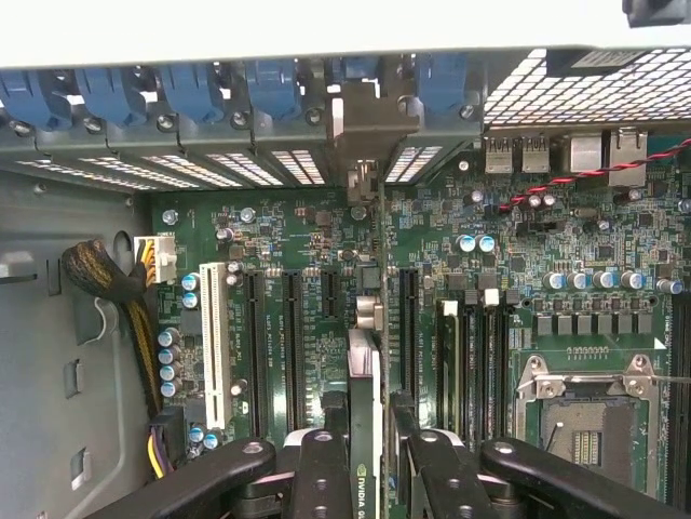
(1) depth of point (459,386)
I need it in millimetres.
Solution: Roughly 223 millimetres
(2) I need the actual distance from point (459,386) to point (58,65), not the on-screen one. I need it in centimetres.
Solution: Roughly 21.0 centimetres
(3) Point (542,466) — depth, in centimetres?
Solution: Roughly 9.3 centimetres
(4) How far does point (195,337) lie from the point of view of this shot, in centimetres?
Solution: Roughly 22.8 centimetres
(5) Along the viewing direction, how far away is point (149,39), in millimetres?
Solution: Roughly 74 millimetres
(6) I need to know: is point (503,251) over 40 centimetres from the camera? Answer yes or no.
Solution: No
